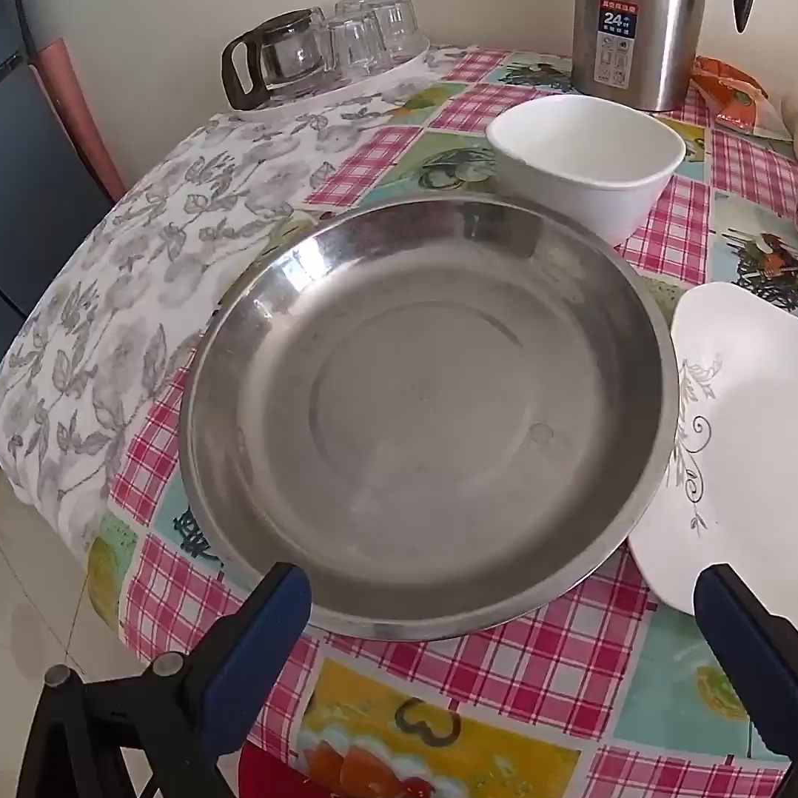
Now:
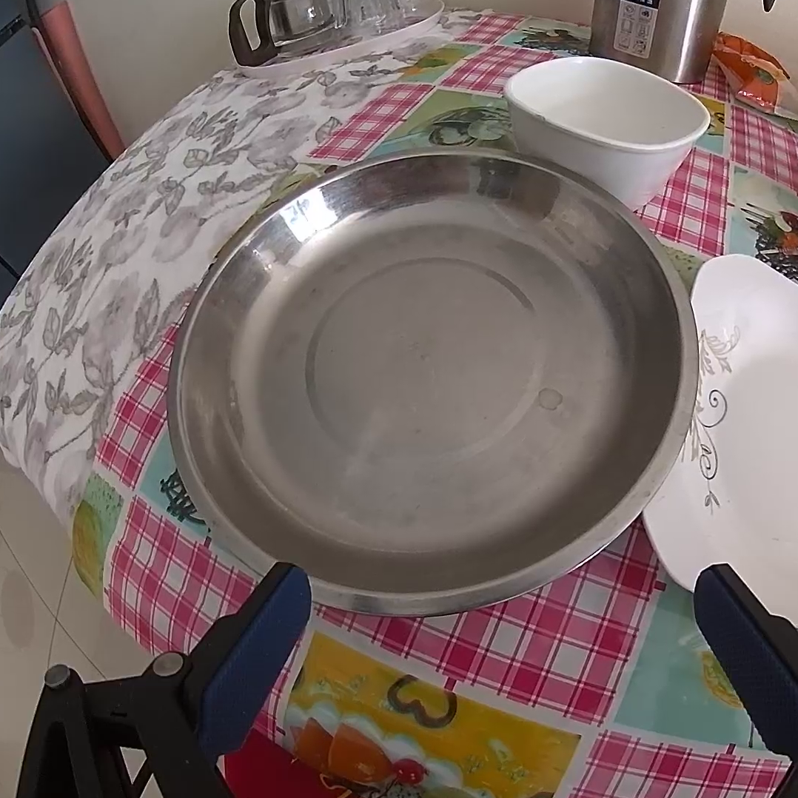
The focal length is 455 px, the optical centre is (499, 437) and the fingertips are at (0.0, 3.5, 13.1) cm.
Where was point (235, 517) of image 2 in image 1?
[246, 551]
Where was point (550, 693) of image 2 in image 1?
[549, 711]
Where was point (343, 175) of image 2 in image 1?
[337, 223]
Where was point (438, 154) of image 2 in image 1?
[427, 199]
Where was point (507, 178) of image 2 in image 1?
[493, 221]
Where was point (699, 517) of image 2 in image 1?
[687, 539]
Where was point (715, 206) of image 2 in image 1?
[696, 233]
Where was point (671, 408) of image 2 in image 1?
[654, 437]
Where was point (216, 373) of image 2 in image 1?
[224, 418]
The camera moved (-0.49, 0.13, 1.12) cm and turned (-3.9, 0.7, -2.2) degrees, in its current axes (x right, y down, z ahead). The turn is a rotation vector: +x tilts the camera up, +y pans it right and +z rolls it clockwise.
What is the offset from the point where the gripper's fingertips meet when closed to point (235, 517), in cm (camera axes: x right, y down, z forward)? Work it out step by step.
Same point in image 1: (246, 551)
Lens distortion: too large to triangulate
Depth ≈ 15.0 cm
Right of the camera ≈ -10.0 cm
Down from the camera ≈ 3.0 cm
From the fingertips = (right, down, depth) - fingertips = (-10.0, 3.0, 15.0) - (0.0, 3.5, 13.1) = (-10.0, -0.5, 1.9) cm
If I closed now, would that point be between the fingertips? no
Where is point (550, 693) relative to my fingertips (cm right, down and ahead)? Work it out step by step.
Same point in image 1: (549, 711)
Lens distortion: too large to triangulate
Depth ≈ 15.1 cm
Right of the camera ≈ 1.9 cm
Down from the camera ≈ 9.6 cm
From the fingertips = (right, down, depth) - fingertips = (1.9, 9.6, 15.1) - (0.0, 3.5, 13.1) = (1.9, 6.1, 2.0) cm
If I closed now, would that point be between the fingertips? no
